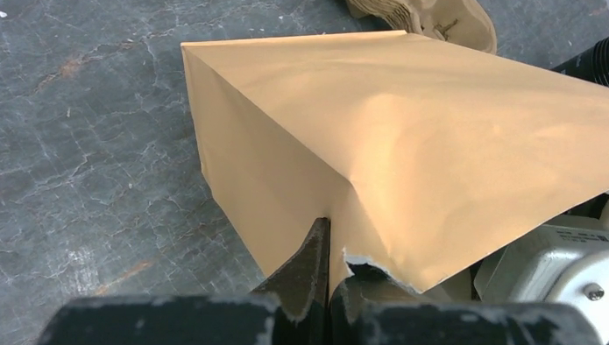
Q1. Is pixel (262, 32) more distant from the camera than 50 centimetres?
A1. No

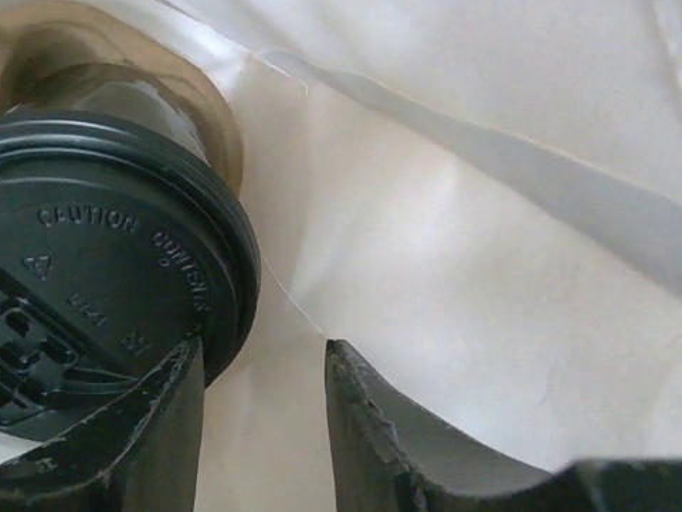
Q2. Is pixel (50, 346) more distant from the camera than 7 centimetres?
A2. Yes

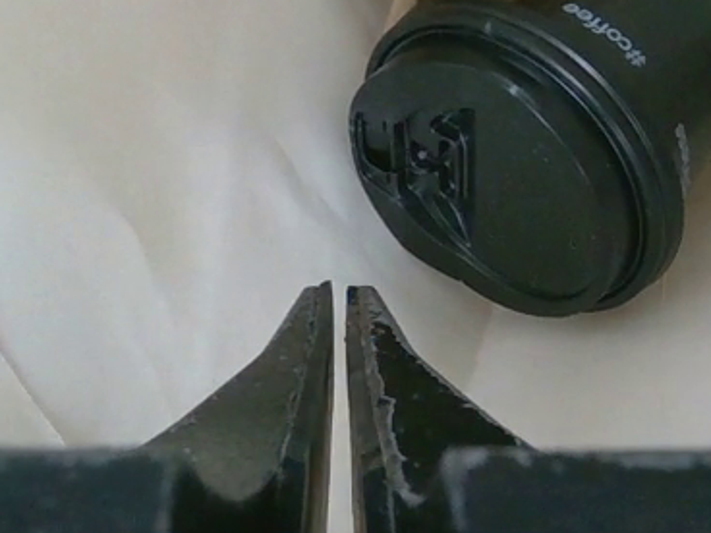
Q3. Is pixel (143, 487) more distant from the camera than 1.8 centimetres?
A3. Yes

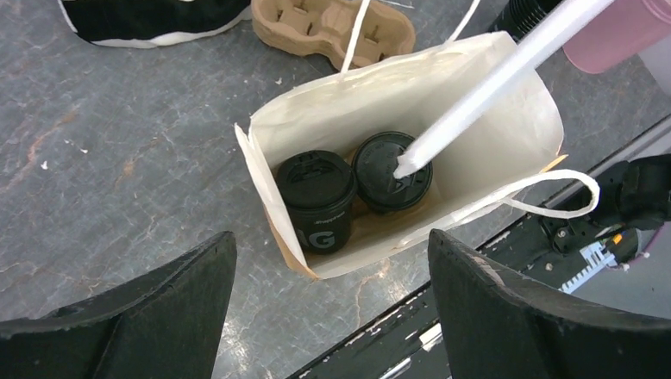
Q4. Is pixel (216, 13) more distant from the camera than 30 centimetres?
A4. Yes

